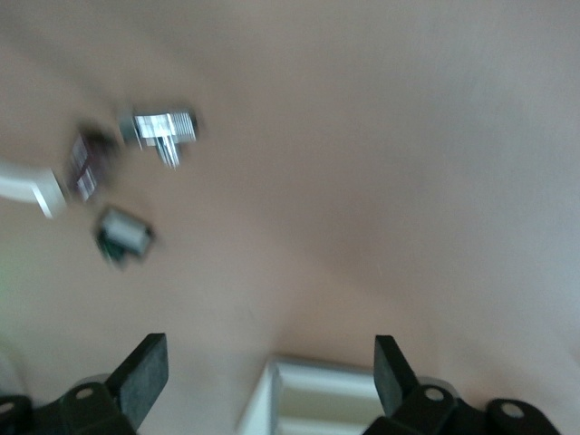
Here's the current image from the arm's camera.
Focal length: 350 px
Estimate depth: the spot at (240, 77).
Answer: approximately 26.6 centimetres
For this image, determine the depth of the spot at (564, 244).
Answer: approximately 36.6 centimetres
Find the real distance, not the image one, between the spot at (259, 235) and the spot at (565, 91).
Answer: approximately 28.8 centimetres
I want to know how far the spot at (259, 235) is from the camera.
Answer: approximately 37.1 centimetres
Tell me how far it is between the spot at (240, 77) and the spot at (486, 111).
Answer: approximately 19.5 centimetres
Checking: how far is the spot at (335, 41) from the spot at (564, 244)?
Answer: approximately 31.9 centimetres
